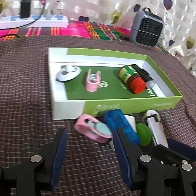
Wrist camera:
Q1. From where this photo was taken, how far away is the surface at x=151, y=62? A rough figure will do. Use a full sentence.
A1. The estimated depth of the surface at x=151, y=62 from the camera is 33cm.

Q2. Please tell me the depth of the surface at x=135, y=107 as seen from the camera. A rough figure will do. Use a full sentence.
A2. Seen from the camera, the surface at x=135, y=107 lies at a depth of 22cm.

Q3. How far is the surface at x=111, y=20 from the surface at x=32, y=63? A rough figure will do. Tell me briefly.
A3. Straight-line distance, the surface at x=111, y=20 to the surface at x=32, y=63: 46cm.

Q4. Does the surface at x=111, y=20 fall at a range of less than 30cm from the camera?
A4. Nope

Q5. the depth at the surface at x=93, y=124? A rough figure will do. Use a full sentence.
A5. In camera coordinates, the surface at x=93, y=124 has a depth of 18cm.

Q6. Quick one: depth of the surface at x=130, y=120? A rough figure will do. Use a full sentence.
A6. The surface at x=130, y=120 lies at roughly 20cm from the camera.

